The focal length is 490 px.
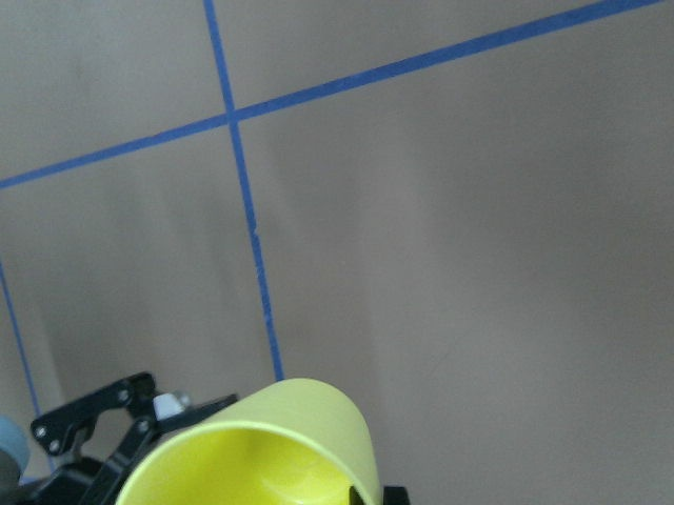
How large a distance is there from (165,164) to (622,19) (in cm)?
39.6

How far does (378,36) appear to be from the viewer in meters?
0.370

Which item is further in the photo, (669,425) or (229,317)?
(229,317)

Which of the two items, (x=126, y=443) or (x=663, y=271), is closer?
(x=126, y=443)

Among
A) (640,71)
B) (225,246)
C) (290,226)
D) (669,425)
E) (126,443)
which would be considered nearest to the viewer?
(126,443)

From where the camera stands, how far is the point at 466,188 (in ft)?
1.197

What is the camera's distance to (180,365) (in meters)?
0.524

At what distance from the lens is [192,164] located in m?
0.466

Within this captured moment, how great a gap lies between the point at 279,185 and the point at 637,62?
27.8cm

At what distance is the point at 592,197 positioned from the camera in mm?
331

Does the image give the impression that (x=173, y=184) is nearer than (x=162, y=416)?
No

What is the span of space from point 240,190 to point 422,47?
0.201 meters

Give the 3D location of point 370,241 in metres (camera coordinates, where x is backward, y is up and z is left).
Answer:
(-0.405, 0.008, -0.027)

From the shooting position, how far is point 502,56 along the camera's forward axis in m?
0.338

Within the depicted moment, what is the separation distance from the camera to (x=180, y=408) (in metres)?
0.294

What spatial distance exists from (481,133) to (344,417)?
0.249 meters

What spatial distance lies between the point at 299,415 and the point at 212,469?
53 mm

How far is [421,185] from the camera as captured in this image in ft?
1.241

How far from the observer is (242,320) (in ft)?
1.564

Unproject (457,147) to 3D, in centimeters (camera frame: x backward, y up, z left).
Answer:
(-36.2, 7.7, -9.0)

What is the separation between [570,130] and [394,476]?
323mm

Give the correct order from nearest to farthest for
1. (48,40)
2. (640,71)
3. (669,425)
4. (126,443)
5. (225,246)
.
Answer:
(126,443), (640,71), (669,425), (225,246), (48,40)

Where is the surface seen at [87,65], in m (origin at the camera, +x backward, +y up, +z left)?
(-0.497, 0.190, 0.256)
